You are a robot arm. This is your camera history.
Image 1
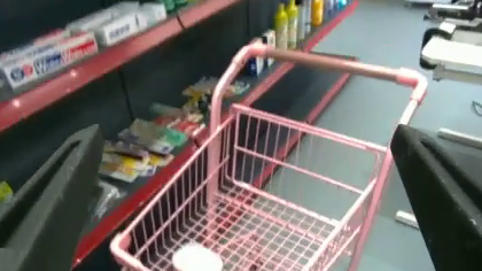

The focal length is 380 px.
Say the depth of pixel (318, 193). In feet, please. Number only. 5.7
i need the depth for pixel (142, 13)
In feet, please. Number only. 3.2
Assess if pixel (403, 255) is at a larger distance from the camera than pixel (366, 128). no
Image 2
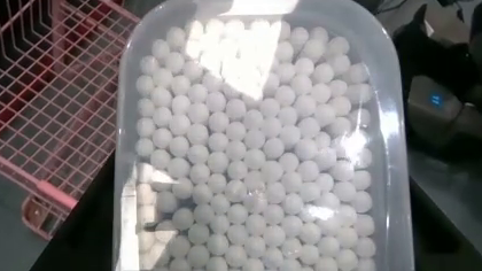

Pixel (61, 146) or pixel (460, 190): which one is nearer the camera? pixel (61, 146)
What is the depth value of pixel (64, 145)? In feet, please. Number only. 3.7
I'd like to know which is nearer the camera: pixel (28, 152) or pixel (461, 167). pixel (28, 152)
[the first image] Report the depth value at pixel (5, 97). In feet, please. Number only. 2.3
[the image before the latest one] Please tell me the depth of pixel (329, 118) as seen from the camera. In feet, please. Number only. 7.0
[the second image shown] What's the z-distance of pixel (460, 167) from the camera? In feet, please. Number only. 5.1
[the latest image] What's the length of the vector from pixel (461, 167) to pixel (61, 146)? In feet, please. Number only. 5.0
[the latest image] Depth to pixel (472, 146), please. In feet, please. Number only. 4.8
